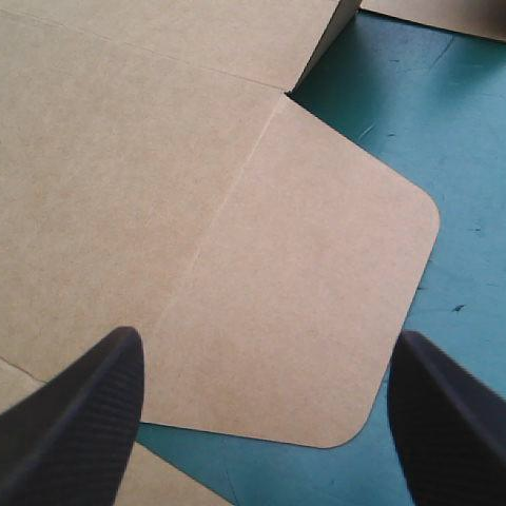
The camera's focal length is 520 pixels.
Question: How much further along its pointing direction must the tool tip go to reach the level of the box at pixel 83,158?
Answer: 7.2in

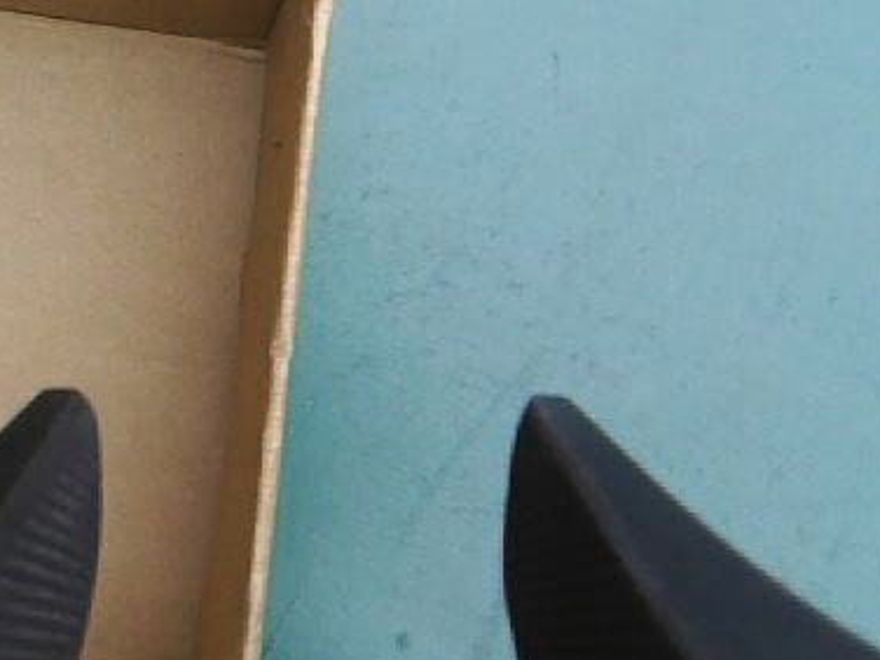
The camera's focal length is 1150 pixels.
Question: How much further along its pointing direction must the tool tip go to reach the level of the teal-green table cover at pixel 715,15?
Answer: 9.2in

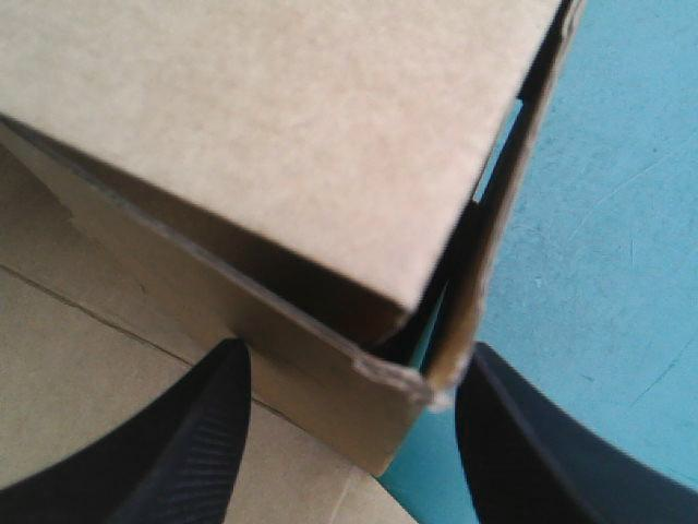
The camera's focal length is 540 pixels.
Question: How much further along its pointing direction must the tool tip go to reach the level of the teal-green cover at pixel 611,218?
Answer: 5.9in

